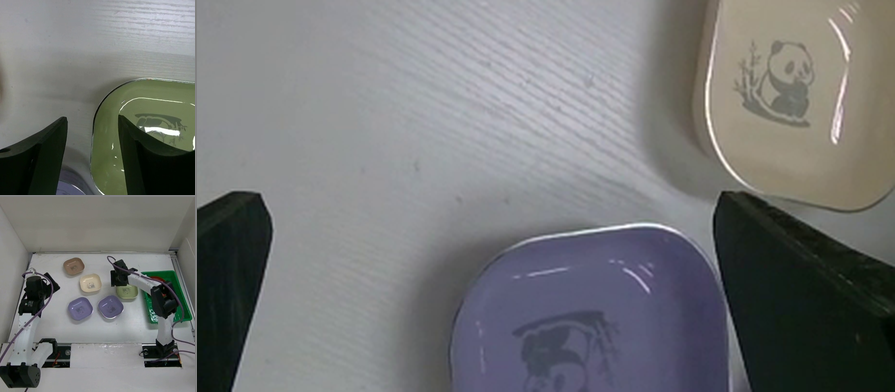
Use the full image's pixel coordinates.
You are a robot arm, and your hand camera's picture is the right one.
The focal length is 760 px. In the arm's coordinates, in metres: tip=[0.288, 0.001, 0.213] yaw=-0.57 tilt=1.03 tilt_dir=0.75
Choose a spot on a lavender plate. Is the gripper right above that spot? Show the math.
Lavender plate: at (590, 385)
Where the gripper would land: (334, 198)
Error right in the picture ≈ 0.128 m
Error up in the picture ≈ -0.095 m
Picture right, in the arm's axes = (cos(yaw), sin(yaw)) = (cos(-0.57), sin(-0.57)) = (0.842, -0.540)
Picture up, in the arm's axes = (-sin(yaw), cos(yaw)) = (0.540, 0.842)
Move = error right × picture right + error up × picture up = 0.128 × (0.842, -0.540) + (-0.095) × (0.540, 0.842) = (0.056, -0.149) m
Target = tip + move = (0.288, 0.001) + (0.056, -0.149) = (0.344, -0.148) m
Distance to move = √(0.056² + (-0.149)²) = 0.159 m
Lined up (within 0.02 m)? 0.159 ≥ 0.02, so no
